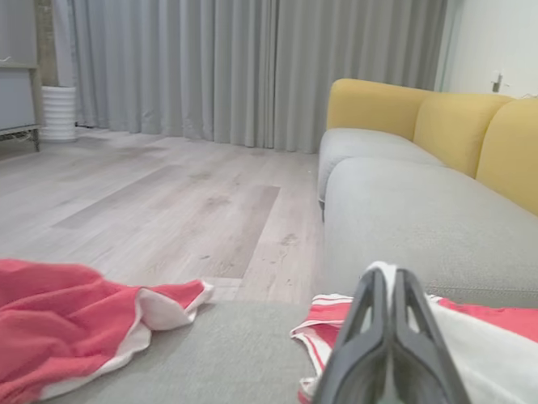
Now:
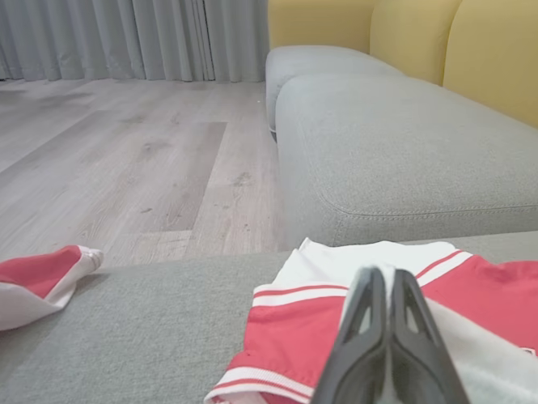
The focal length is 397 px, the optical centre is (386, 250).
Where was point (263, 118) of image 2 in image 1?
[313, 188]
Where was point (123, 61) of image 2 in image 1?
[197, 123]
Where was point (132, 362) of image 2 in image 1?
[244, 360]
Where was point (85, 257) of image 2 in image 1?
[206, 290]
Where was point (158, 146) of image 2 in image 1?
[219, 201]
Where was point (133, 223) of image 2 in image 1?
[192, 266]
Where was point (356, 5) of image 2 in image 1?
[406, 99]
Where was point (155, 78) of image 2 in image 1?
[221, 141]
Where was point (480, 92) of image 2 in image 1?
[508, 187]
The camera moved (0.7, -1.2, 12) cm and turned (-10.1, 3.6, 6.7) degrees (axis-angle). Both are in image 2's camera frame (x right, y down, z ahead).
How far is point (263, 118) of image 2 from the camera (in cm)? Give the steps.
In image 1: (313, 188)
Lens distortion: small
Without the rotation = (313, 188) rotated by (10.1, -3.6, -6.7) degrees = (272, 123)
Disparity in x = 272 - 263 = 9 px, too small to triangulate
Depth ≈ 214.7 cm
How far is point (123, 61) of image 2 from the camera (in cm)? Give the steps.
In image 1: (197, 123)
Lens distortion: too large to triangulate
Depth ≈ 290.7 cm
